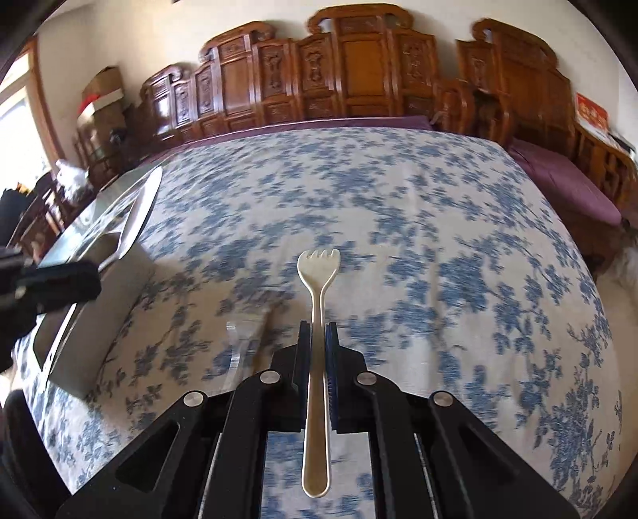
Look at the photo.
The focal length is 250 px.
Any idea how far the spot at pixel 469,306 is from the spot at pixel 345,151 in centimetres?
34.9 cm.
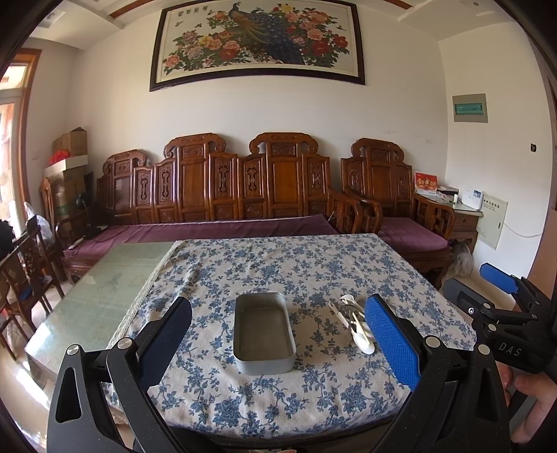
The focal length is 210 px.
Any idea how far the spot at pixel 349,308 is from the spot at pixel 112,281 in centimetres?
82.2 cm.
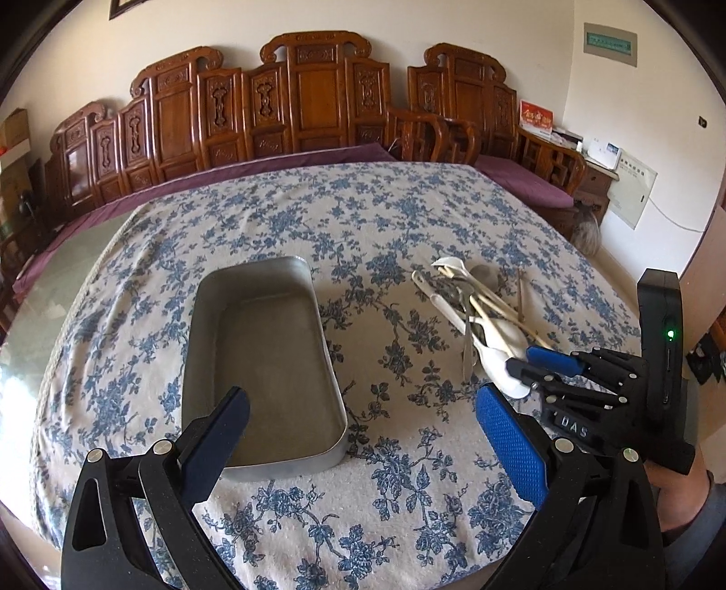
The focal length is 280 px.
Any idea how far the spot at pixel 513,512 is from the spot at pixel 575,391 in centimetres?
11.8 cm.
